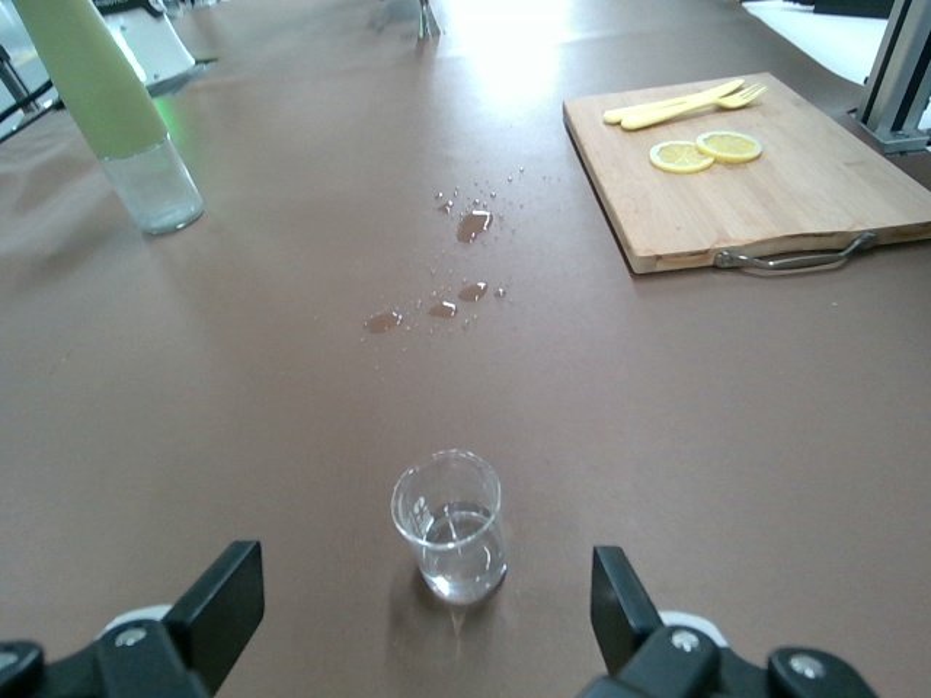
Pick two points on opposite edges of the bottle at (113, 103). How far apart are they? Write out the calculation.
Physical span: about 6.7 cm
Edge pixels: (77, 126), (142, 87)
Span in the image = sqrt((142 - 77)^2 + (126 - 87)^2) = 76 px
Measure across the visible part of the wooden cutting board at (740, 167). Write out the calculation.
Physical span: about 24.5 cm
Edge pixels: (595, 186), (876, 151)
Span in the image = sqrt((876 - 595)^2 + (186 - 151)^2) = 283 px
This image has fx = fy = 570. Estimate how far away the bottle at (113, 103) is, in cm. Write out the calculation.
Depth = focal length * physical span / span in the image = 570 * 6.7 / 76 = 50.2 cm
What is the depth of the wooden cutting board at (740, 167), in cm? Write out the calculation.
Depth = focal length * physical span / span in the image = 570 * 24.5 / 283 = 49.3 cm
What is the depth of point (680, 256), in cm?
42.1
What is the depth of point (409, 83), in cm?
82.9
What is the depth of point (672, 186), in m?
0.49
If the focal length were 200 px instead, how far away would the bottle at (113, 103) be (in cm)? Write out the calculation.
Depth = focal length * physical span / span in the image = 200 * 6.7 / 76 = 17.6 cm
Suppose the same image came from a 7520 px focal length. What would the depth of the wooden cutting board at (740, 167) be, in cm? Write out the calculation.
Depth = focal length * physical span / span in the image = 7520 * 24.5 / 283 = 651.0 cm
